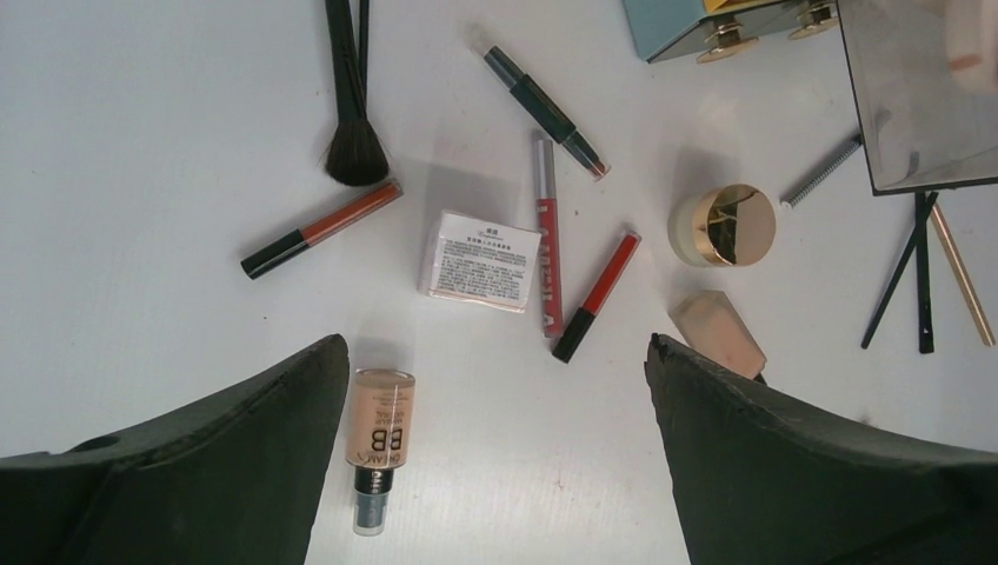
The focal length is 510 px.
If I exchange the positions of the gold-lidded jar @ (722, 230) and the beige foundation bottle @ (383, 387), which way does the gold-lidded jar @ (722, 230) travel in this photo, right or left? -> left
To widen the gap between the gold-lidded jar @ (722, 230) and the beige foundation bottle @ (383, 387), which way in the picture should the gold-lidded jar @ (722, 230) be slid, right or left? -> right
